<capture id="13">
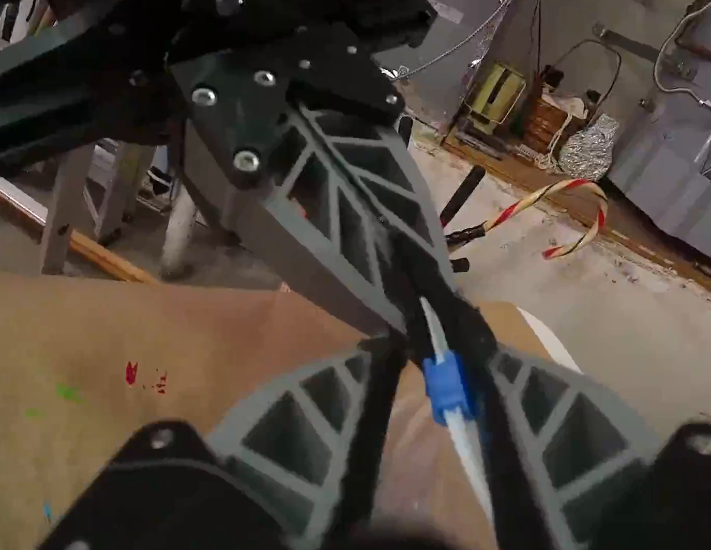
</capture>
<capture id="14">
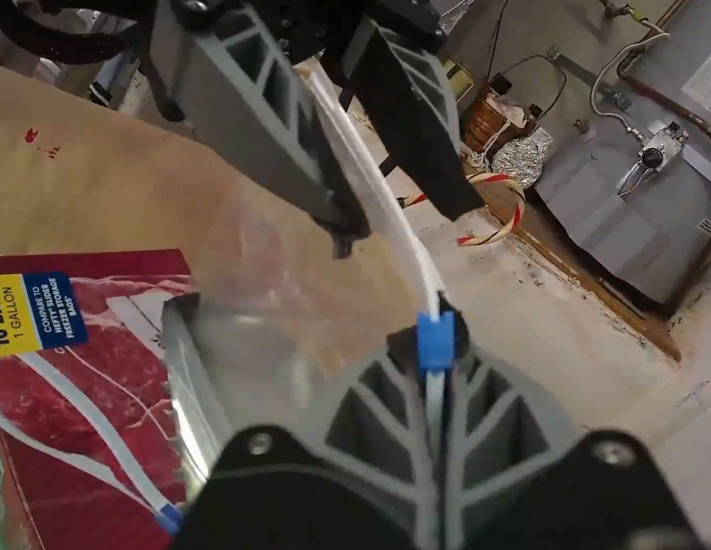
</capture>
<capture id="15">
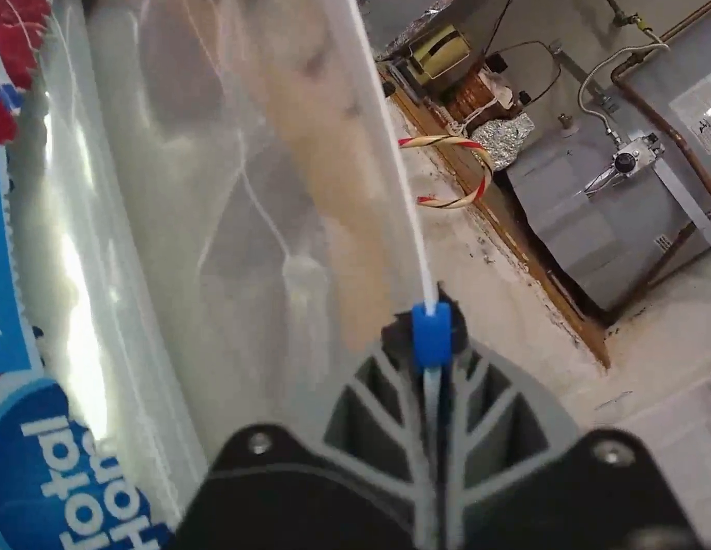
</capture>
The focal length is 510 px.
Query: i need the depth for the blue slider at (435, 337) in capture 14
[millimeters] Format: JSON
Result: {"estimate_mm": 107}
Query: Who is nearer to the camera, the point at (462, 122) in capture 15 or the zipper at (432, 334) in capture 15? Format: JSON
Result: {"estimate": "zipper at (432, 334) in capture 15"}
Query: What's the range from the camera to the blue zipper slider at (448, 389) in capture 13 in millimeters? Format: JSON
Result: {"estimate_mm": 116}
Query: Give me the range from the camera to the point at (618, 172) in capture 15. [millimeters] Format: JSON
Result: {"estimate_mm": 1245}
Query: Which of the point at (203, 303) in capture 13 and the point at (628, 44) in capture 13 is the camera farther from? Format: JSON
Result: {"estimate": "point at (628, 44) in capture 13"}
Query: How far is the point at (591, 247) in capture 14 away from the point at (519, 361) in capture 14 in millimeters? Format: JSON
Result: {"estimate_mm": 399}
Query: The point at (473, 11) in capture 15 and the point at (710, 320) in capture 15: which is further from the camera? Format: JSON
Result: {"estimate": "point at (473, 11) in capture 15"}
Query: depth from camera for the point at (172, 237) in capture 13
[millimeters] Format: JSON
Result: {"estimate_mm": 1296}
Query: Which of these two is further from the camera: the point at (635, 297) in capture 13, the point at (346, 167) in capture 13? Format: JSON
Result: {"estimate": "point at (635, 297) in capture 13"}
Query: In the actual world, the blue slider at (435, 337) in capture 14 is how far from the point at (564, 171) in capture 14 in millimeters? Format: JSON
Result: {"estimate_mm": 1519}
